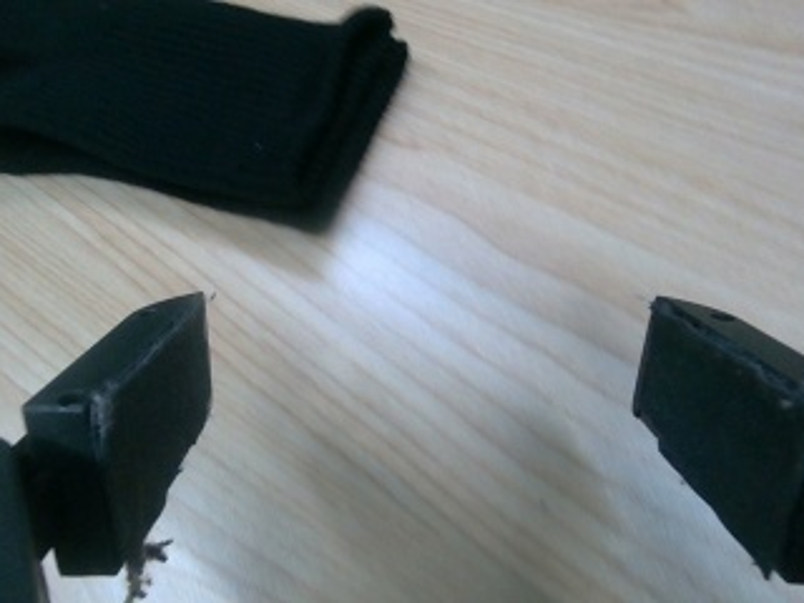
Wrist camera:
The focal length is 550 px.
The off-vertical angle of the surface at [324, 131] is 41 deg.
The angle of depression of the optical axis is 62 deg.
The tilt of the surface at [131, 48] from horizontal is 7 deg.
